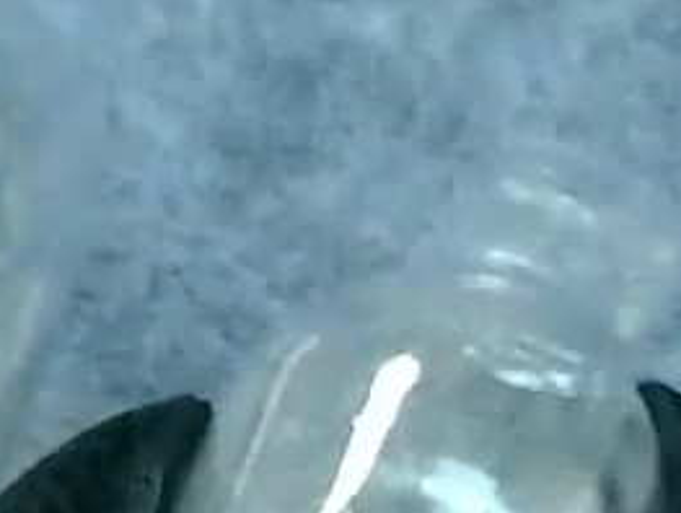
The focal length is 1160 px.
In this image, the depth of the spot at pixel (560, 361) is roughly 12 centimeters.
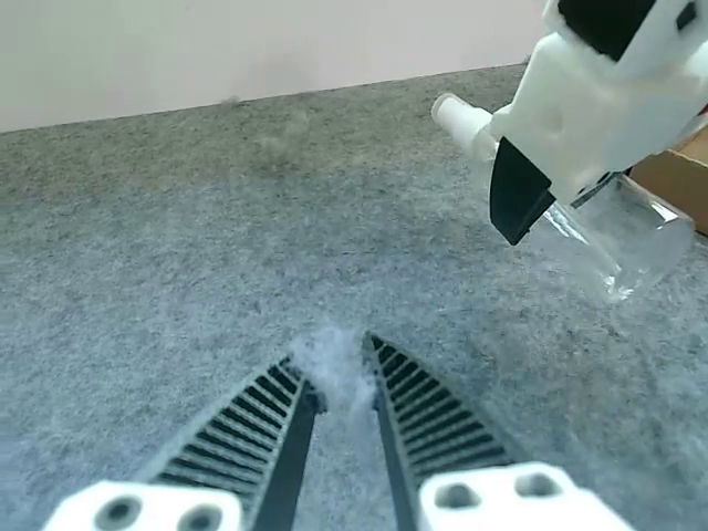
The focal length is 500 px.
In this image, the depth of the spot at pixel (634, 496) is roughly 18 centimeters.
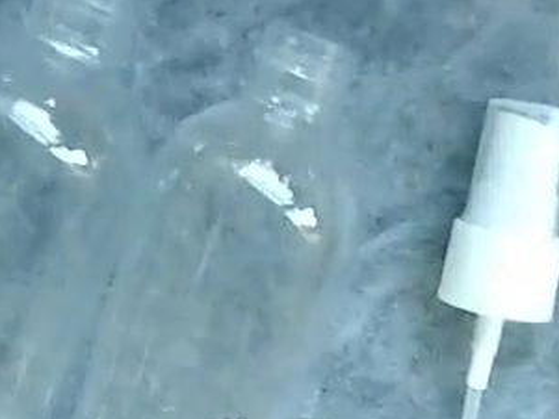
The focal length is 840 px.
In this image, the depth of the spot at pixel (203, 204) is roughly 18 centimeters.
